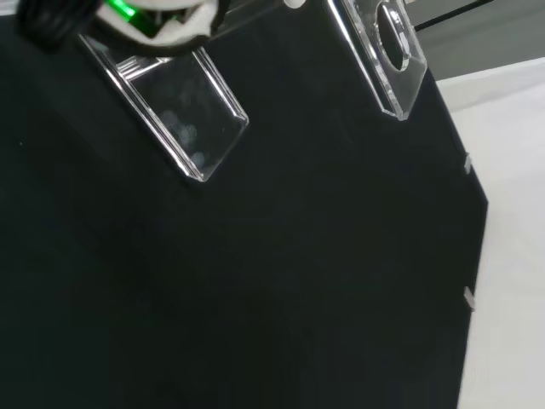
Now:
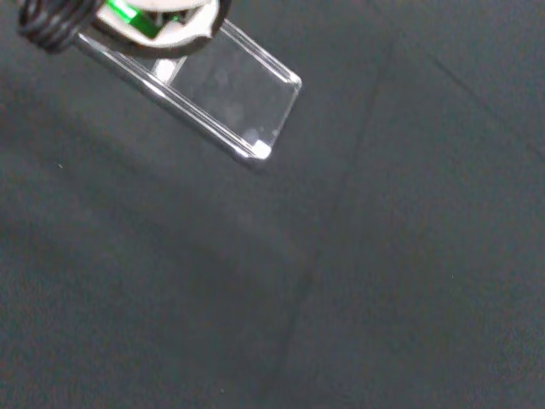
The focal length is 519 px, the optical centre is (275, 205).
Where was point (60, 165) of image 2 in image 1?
[23, 144]
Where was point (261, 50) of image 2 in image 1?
[222, 82]
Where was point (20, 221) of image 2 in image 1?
out of view
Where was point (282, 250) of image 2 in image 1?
[199, 271]
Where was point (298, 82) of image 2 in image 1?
[245, 119]
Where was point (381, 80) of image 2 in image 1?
[309, 137]
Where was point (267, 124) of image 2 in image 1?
[213, 152]
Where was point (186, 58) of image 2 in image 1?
[158, 71]
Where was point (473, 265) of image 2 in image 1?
[340, 314]
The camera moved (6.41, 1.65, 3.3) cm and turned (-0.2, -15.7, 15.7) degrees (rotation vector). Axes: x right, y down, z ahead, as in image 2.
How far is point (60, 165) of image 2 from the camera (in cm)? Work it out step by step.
Same point in image 1: (23, 144)
Lens distortion: small
With the camera's turn undone = (23, 144) rotated by (0.2, 15.7, -15.7) degrees = (174, 194)
Shift in x = 174 - 60 = 114 px
Pixels from centre = 174 - 275 = -101 px
Depth = (focal length * move right - pixels from centre * move ahead) / shift = (519 * 6.41 - (-101) * 3.3) / 114 = (3326.79 - (-333.3)) / 114 = 3660.09 / 114 = 32.1 cm
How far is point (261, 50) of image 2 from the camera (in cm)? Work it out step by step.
Same point in image 1: (222, 82)
Lens distortion: small
With the camera's turn undone = (222, 82) rotated by (0.2, 15.7, -15.7) degrees = (332, 79)
Shift in x = 332 - 261 = 71 px
Pixels from centre = 332 - 275 = 57 px
Depth = (focal length * move right - pixels from centre * move ahead) / shift = (519 * 6.41 - 57 * 3.3) / 71 = (3326.79 - 188.1) / 71 = 3138.69 / 71 = 44.2 cm
